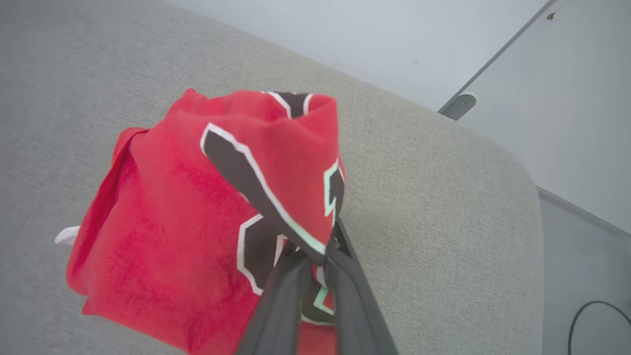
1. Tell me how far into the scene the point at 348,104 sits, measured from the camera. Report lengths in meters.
0.295 meters
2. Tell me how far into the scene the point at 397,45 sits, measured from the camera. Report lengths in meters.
0.414 meters
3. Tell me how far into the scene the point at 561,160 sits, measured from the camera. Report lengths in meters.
0.577 meters
